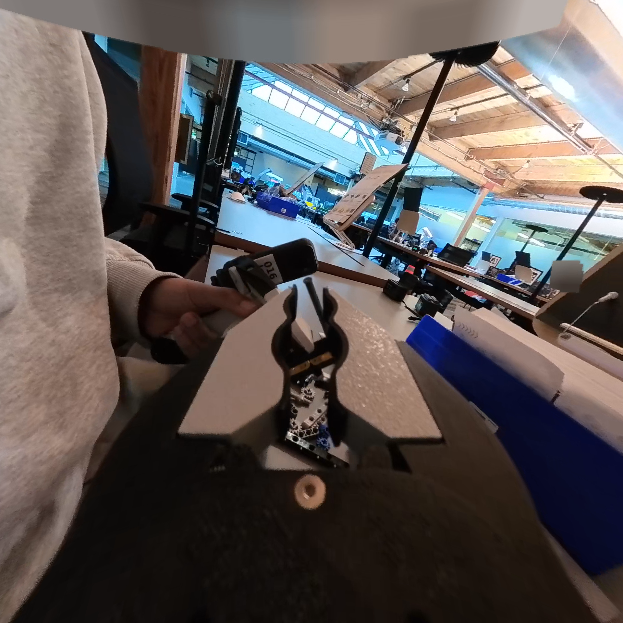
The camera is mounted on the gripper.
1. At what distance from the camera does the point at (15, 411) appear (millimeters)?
136 mm.
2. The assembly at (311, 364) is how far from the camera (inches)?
7.7 in.
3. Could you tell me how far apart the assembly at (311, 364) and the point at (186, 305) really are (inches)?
5.6 in.
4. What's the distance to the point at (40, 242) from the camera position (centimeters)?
16.7 cm.
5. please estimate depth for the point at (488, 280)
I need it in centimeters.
428.7 cm.
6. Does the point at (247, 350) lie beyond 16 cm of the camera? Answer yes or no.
No.
